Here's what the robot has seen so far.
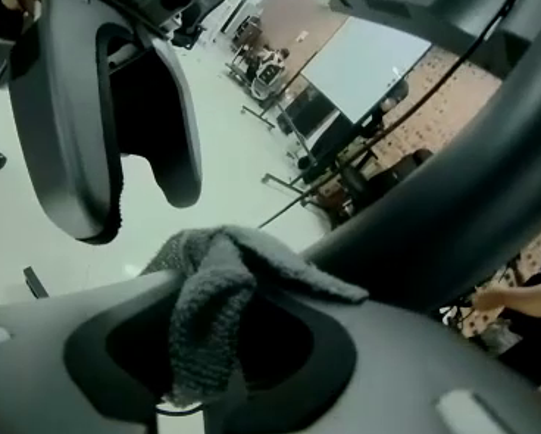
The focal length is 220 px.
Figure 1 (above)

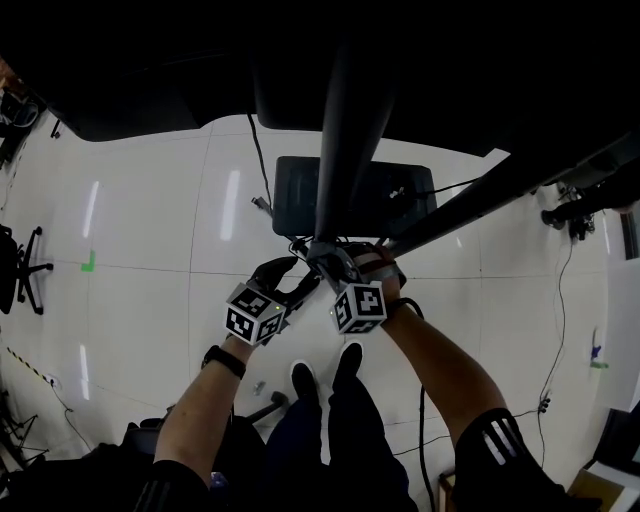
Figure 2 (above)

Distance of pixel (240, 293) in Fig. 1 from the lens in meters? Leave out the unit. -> 0.09
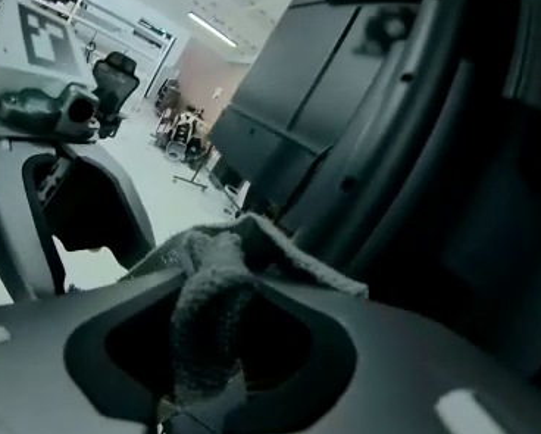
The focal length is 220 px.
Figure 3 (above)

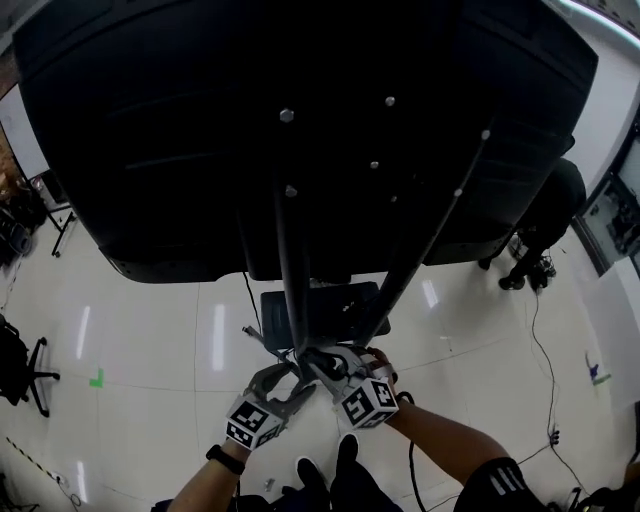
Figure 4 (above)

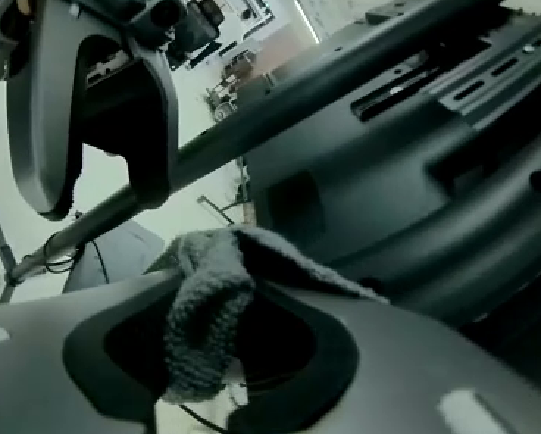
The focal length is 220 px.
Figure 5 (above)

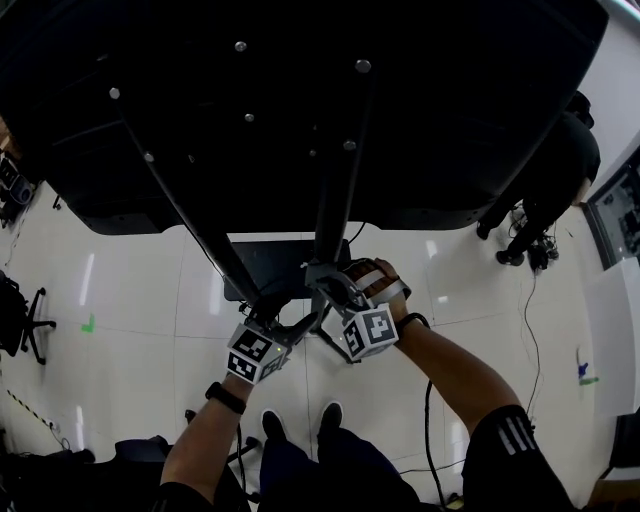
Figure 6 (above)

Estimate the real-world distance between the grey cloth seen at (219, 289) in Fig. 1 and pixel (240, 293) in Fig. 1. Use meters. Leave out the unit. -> 0.01
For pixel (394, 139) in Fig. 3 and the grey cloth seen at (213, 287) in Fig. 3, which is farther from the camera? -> pixel (394, 139) in Fig. 3
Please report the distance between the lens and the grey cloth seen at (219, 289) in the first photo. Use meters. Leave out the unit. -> 0.09
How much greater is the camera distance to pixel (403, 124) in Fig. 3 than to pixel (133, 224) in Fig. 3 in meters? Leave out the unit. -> 0.03
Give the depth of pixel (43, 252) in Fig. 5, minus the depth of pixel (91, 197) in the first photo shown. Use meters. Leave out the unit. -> 0.29
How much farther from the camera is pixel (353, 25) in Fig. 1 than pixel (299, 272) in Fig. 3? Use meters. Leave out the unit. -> 1.67
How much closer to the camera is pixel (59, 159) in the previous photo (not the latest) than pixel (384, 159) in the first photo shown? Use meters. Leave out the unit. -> 2.52
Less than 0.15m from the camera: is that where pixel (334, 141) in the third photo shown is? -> no
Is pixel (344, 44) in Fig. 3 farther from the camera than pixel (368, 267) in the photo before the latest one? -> yes
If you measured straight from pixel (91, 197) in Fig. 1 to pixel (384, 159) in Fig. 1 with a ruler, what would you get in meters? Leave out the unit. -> 2.97
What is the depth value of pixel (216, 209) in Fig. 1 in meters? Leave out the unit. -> 1.42
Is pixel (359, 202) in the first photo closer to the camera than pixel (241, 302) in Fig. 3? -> no
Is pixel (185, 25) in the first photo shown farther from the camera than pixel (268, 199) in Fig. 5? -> yes
